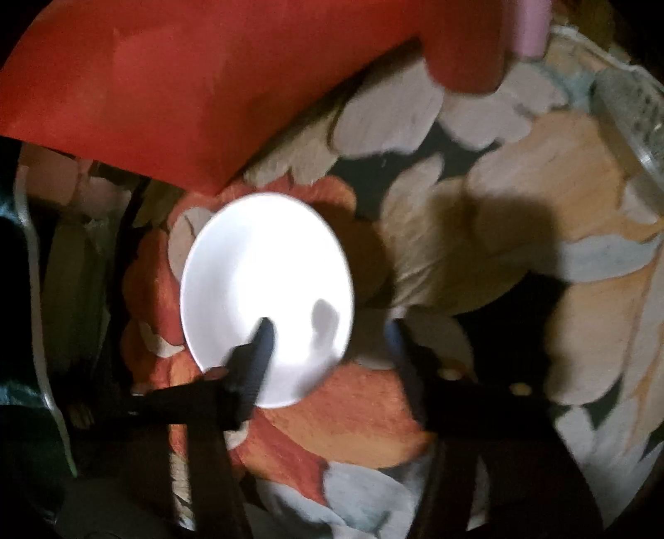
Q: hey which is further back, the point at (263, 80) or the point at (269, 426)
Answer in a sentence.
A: Of the pair the point at (263, 80) and the point at (269, 426), the one farther out is the point at (269, 426).
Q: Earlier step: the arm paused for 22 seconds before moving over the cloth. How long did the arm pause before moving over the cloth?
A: 22 seconds
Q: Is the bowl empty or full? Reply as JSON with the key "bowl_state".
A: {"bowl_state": "empty"}
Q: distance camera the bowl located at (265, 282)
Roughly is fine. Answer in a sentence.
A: The bowl located at (265, 282) has a depth from the camera of 15 centimeters.
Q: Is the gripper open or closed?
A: Open
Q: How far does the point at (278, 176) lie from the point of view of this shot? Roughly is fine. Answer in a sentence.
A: Along the camera's viewing axis, the point at (278, 176) is 19 centimeters out.
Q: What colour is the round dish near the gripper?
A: White
